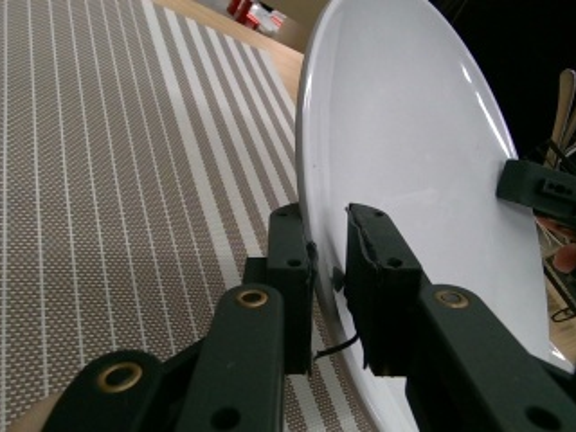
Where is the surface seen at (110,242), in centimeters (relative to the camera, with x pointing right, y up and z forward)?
(-8.7, -1.3, 19.2)

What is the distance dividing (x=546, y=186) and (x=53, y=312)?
249 mm

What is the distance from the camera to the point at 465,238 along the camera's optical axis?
0.647 ft

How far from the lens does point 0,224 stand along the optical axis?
167 mm

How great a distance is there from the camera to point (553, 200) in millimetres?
216

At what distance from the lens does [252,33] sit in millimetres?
469

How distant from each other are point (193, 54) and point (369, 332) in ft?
1.106

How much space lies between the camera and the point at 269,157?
32.4 centimetres

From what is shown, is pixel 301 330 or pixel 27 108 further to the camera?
pixel 27 108

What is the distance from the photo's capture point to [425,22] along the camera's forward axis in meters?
0.191

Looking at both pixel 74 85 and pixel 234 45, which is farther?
pixel 234 45

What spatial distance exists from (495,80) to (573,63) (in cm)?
24.1

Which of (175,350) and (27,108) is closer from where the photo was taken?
(175,350)

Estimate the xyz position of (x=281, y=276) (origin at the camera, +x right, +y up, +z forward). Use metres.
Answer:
(-0.001, -0.012, 0.075)

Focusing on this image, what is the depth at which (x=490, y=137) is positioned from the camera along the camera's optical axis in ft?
0.749

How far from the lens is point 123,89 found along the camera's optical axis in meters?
0.266

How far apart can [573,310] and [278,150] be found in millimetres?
426
